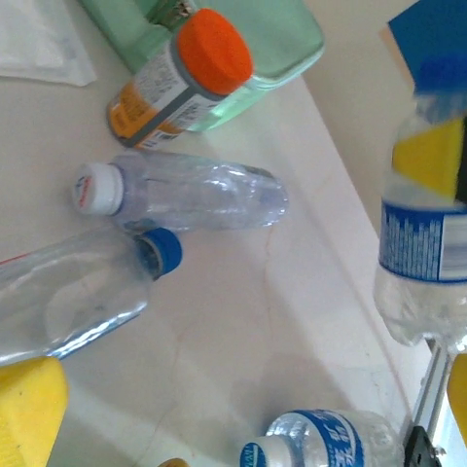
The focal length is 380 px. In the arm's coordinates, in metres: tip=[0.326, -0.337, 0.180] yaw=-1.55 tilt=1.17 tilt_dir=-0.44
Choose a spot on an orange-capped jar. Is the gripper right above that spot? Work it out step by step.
Orange-capped jar: at (204, 63)
Going straight down, the gripper lands at: (23, 414)
Error right in the picture: about 0.017 m
Error up in the picture: about 0.188 m
Picture right, in the arm's axes = (cos(yaw), sin(yaw)) = (cos(-1.55), sin(-1.55)) = (0.021, -1.000)
Picture up, in the arm's axes = (-sin(yaw), cos(yaw)) = (1.000, 0.021)
Move = error right * picture right + error up * picture up = 0.017 * (0.021, -1.000) + 0.188 * (1.000, 0.021) = (0.188, -0.013) m
Target = tip + move = (0.326, -0.337) + (0.188, -0.013) = (0.514, -0.350) m
Length of the move = sqrt(0.188^2 + (-0.013)^2) = 0.188 m
Lined up (within 0.02 m)? 0.188 >= 0.02, so no
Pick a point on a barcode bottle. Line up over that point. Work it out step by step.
Barcode bottle: at (436, 243)
Going straight down, the gripper lands at: (23, 414)
Error right in the picture: about 0.116 m
Error up in the picture: about 0.074 m
Picture right, in the arm's axes = (cos(yaw), sin(yaw)) = (cos(-1.55), sin(-1.55)) = (0.021, -1.000)
Picture up, in the arm's axes = (-sin(yaw), cos(yaw)) = (1.000, 0.021)
Move = error right * picture right + error up * picture up = 0.116 * (0.021, -1.000) + 0.074 * (1.000, 0.021) = (0.076, -0.114) m
Target = tip + move = (0.326, -0.337) + (0.076, -0.114) = (0.402, -0.451) m
Length of the move = sqrt(0.076^2 + (-0.114)^2) = 0.137 m
Lined up already (within 0.02 m)? 0.137 >= 0.02, so no
